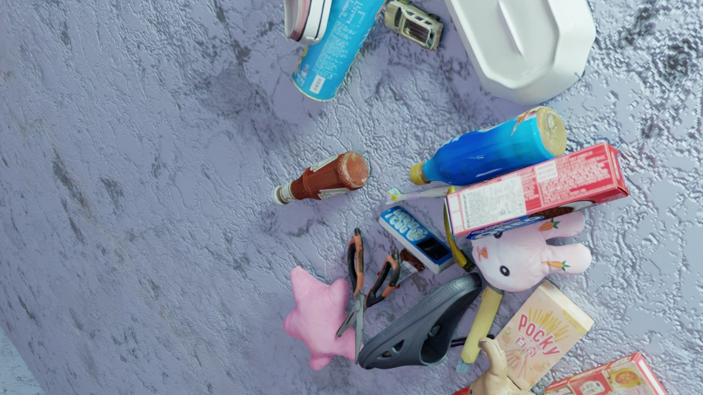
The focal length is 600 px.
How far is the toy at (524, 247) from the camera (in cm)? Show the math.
Endpoints: (472, 256), (585, 223)
True span ≈ 15.0 cm
Span in the image = √((585 − 472)² + (256 − 223)²) = 118 px
Depth = focal length × true span ÷ span in the image = 600 × 15.0 ÷ 118 = 76.3 cm
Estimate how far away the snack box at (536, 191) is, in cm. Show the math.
Endpoints: (448, 216), (620, 167)
True span ≈ 21.1 cm
Span in the image = √((620 − 448)² + (216 − 167)²) = 179 px
Depth = focal length × true span ÷ span in the image = 600 × 21.1 ÷ 179 = 70.7 cm
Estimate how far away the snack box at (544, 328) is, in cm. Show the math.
Endpoints: (577, 305), (508, 376)
True span ≈ 13.5 cm
Span in the image = √((577 − 508)² + (376 − 305)²) = 99 px
Depth = focal length × true span ÷ span in the image = 600 × 13.5 ÷ 99 = 81.8 cm
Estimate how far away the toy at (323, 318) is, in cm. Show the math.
Endpoints: (314, 277), (315, 370)
True span ≈ 16.5 cm
Span in the image = √((315 − 314)² + (370 − 277)²) = 93 px
Depth = focal length × true span ÷ span in the image = 600 × 16.5 ÷ 93 = 106.5 cm
